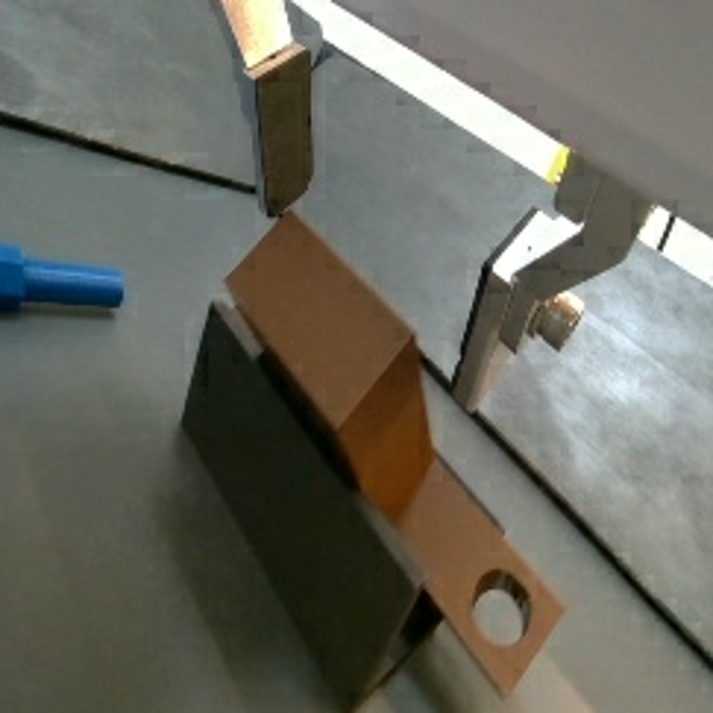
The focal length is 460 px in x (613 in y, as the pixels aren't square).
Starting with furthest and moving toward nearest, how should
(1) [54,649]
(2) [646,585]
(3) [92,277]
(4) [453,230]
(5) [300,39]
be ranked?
(5) [300,39] → (4) [453,230] → (2) [646,585] → (3) [92,277] → (1) [54,649]

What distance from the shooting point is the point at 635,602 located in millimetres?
290

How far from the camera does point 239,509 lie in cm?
18.2

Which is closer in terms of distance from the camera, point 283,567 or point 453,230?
point 283,567

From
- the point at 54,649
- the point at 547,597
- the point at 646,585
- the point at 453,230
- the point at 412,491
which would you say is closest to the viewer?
the point at 54,649

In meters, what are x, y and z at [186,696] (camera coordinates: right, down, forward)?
(-0.050, 0.074, 0.130)

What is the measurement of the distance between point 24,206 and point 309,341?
0.803 feet

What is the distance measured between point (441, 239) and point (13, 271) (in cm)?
34.6

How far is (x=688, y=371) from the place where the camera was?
0.352 meters

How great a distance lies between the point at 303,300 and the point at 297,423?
36mm

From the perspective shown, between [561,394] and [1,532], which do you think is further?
[561,394]

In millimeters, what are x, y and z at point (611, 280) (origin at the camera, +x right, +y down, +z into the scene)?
(217, -49, 398)

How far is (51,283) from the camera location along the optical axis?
0.690 feet

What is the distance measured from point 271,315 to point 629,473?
0.970 ft

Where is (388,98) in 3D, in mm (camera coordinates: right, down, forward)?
(38, -231, 552)

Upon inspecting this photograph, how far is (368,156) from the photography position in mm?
513

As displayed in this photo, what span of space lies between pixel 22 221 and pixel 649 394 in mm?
433

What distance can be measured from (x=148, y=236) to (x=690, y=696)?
0.394 m

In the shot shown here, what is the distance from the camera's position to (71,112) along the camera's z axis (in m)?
0.371

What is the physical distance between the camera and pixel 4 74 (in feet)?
1.103

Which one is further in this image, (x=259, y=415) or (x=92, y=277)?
(x=92, y=277)

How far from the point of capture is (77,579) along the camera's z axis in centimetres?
13.8

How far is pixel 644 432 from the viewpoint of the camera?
337mm
